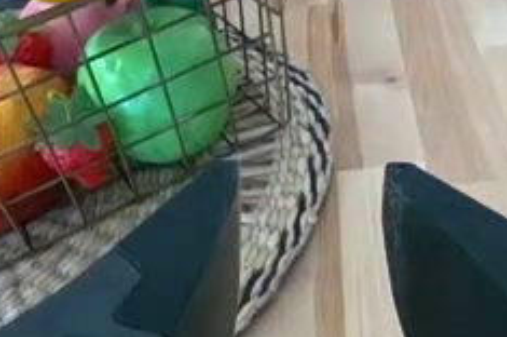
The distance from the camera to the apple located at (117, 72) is thirty-four centimetres.
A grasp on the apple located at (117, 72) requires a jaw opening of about seven centimetres.
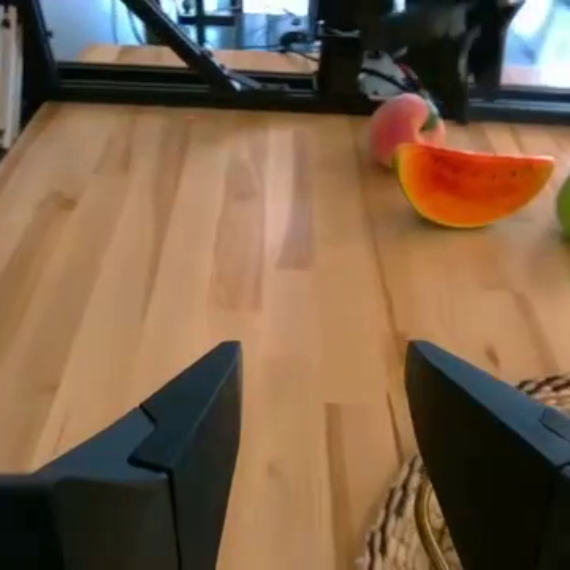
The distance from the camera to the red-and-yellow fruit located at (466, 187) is forty-six centimetres.
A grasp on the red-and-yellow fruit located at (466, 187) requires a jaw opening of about seven centimetres.
